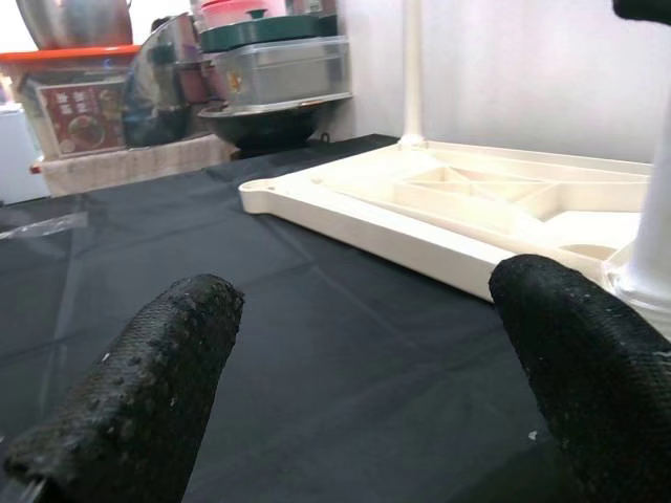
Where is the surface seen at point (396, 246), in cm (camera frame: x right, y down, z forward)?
(5.4, 0.2, 41.8)

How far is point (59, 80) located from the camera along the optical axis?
115.9 cm

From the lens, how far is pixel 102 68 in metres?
1.19

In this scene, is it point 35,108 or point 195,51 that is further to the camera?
point 195,51

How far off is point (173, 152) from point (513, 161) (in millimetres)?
1025

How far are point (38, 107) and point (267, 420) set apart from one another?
129.3cm

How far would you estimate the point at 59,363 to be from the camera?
33.1cm

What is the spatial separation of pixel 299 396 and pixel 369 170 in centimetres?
45.9

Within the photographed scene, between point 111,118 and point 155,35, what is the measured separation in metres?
0.28

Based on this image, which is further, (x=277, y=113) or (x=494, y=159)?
(x=277, y=113)

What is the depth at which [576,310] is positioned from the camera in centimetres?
7.3

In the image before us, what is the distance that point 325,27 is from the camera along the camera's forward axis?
107.0 cm

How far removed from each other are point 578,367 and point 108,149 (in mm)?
1419

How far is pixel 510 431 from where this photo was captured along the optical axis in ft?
0.75

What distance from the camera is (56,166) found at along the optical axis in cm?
118.3

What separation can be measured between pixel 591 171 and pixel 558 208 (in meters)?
0.09

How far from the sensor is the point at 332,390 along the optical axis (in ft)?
0.89

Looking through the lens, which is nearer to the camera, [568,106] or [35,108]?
[568,106]

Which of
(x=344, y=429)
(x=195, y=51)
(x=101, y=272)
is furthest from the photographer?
(x=195, y=51)

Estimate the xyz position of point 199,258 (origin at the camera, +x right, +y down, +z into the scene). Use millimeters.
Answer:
(-161, 16, 487)

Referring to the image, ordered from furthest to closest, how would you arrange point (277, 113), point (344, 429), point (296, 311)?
point (277, 113), point (296, 311), point (344, 429)

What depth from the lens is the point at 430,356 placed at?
29.1cm

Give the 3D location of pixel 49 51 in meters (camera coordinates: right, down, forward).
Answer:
(-0.765, -0.503, 1.129)
